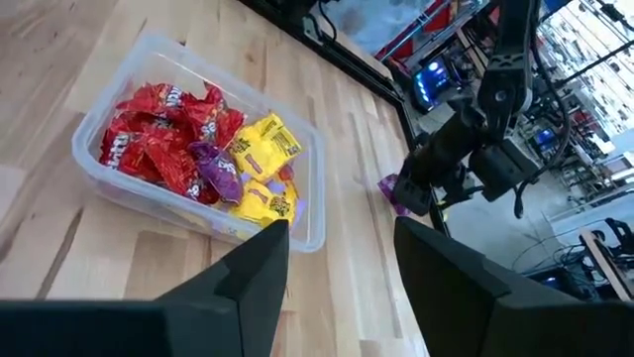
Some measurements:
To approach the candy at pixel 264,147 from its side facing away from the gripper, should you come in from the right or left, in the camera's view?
left
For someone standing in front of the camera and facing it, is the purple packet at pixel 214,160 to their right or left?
right
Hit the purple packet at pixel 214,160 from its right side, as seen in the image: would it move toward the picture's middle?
no
